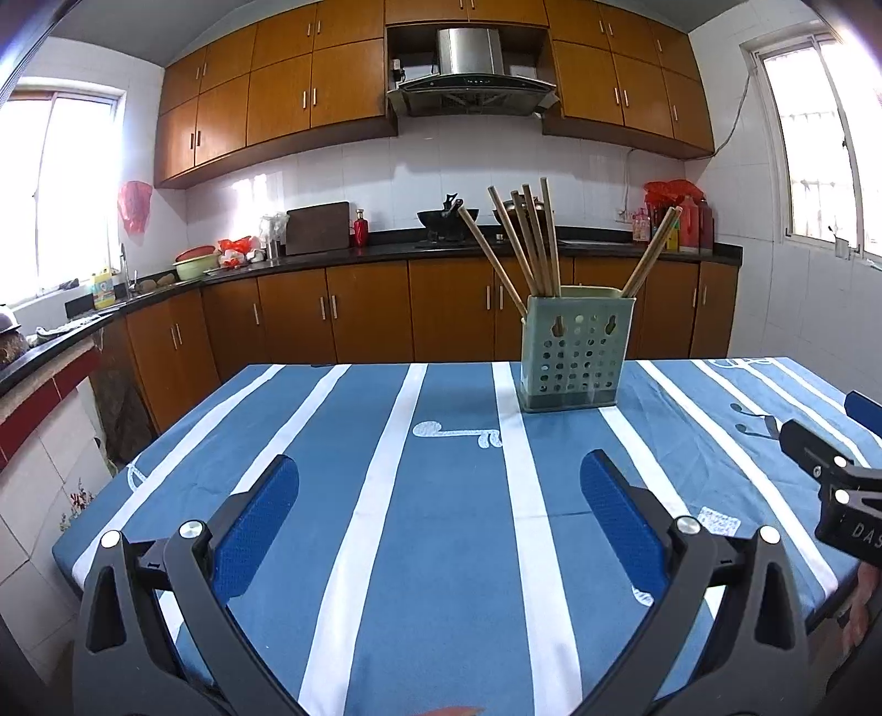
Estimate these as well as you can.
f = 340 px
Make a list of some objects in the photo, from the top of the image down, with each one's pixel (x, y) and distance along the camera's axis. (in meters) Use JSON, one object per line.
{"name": "range hood", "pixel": [472, 78], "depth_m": 1.216}
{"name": "wooden cabinet", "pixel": [349, 80], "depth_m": 1.277}
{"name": "wooden cabinet", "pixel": [279, 102], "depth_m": 1.301}
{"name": "wooden cabinet", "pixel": [222, 114], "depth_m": 1.294}
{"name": "red bottle", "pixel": [360, 226], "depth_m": 1.837}
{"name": "wooden cabinet", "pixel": [670, 288], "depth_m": 1.453}
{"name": "wooden cabinet", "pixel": [716, 297], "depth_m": 1.447}
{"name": "wooden cabinet", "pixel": [452, 300], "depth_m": 1.506}
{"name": "wooden cabinet", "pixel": [295, 306], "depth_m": 1.508}
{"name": "wooden cabinet", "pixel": [371, 314], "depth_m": 1.527}
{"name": "wooden cabinet", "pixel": [234, 322], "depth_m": 1.535}
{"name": "green plastic utensil holder", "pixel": [575, 343], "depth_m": 0.371}
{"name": "blue striped tablecloth", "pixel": [440, 544], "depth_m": 0.226}

